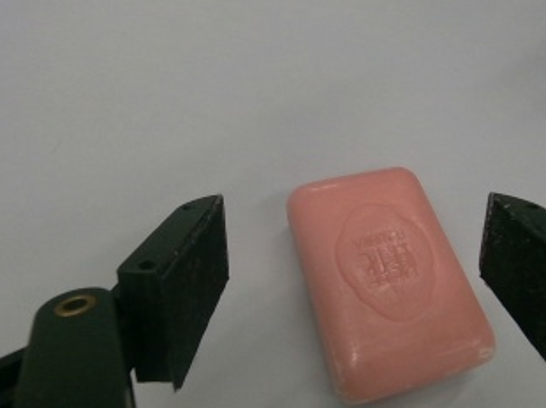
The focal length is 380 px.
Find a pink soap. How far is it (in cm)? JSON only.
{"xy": [404, 329], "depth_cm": 11.6}
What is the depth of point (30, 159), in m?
0.179
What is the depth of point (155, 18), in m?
0.239
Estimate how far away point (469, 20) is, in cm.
24.9
